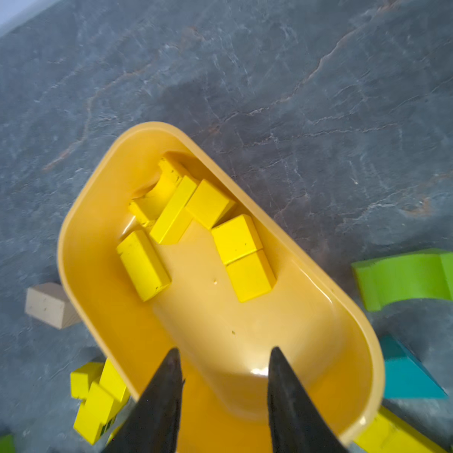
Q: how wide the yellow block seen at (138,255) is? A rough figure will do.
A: Measured across, the yellow block seen at (138,255) comes to 3 centimetres.
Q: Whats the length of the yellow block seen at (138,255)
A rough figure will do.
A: A ruler laid along the yellow block seen at (138,255) would read about 6 centimetres.
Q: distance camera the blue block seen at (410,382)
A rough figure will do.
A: Seen from the camera, the blue block seen at (410,382) lies at a depth of 16 centimetres.
